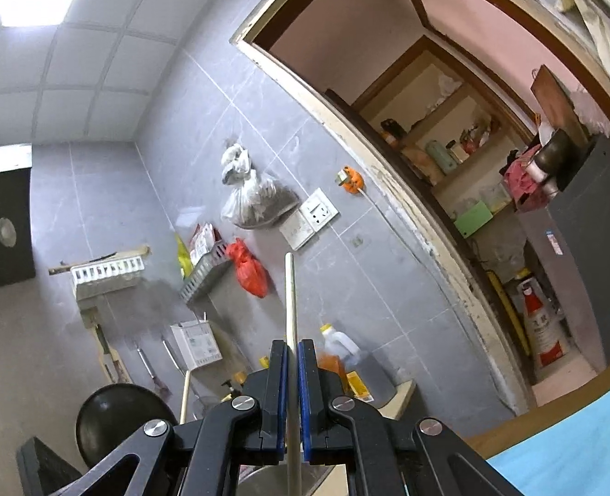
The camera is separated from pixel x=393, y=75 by 165 cm.
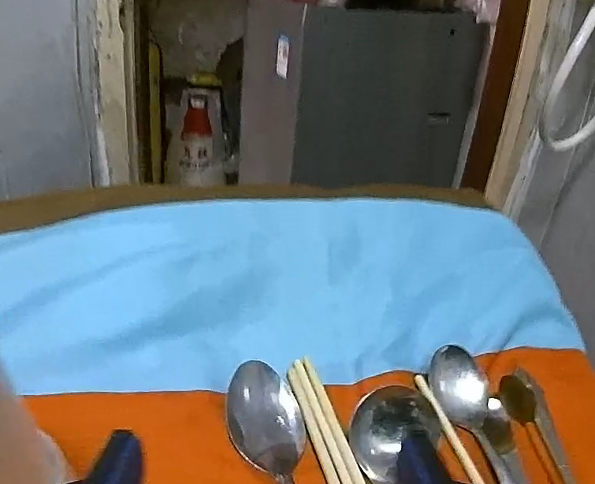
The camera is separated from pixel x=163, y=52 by 170 cm.
